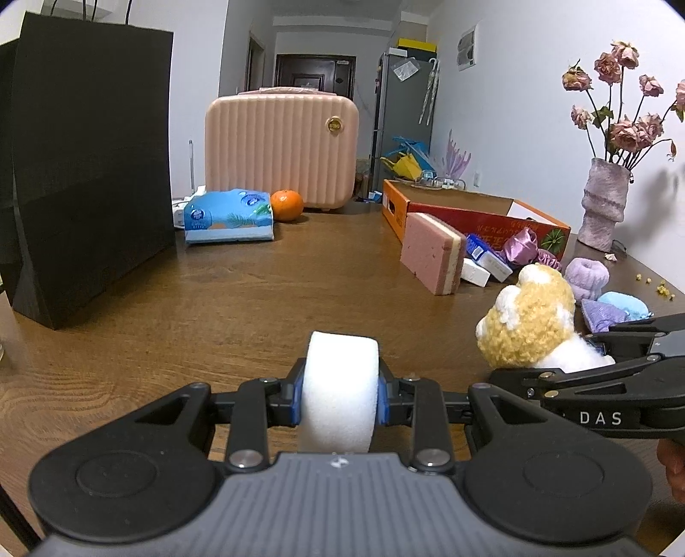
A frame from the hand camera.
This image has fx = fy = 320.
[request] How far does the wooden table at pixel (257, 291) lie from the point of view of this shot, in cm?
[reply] Maybe 33.2 centimetres.
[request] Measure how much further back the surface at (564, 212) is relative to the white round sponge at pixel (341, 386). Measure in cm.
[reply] About 94.9 centimetres.
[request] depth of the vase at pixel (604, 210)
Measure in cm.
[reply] I'd say 59.7 centimetres.
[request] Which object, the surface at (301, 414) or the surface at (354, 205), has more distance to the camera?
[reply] Looks like the surface at (354, 205).
